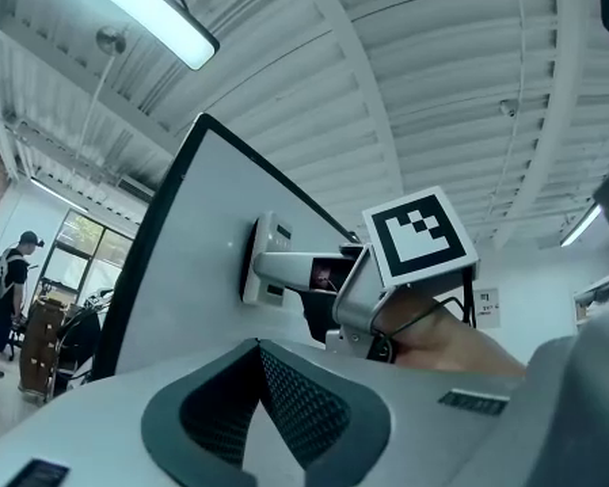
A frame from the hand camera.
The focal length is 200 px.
Estimate the camera's range to pixel (402,239).
A. 3.0 inches
B. 5.9 inches
-> B
how about pixel (242,52), is it farther than 20 inches from the camera
A. No
B. Yes
-> B
What distance separates pixel (242,52) from pixel (181,76)?
A. 20.8 inches
B. 38.4 inches
-> A
Could you check which is nearer to the camera, pixel (181,76) or pixel (90,239)?
A. pixel (90,239)
B. pixel (181,76)
-> B
Estimate the distance between the camera and pixel (124,225).
A. 253.1 inches
B. 137.2 inches
-> B
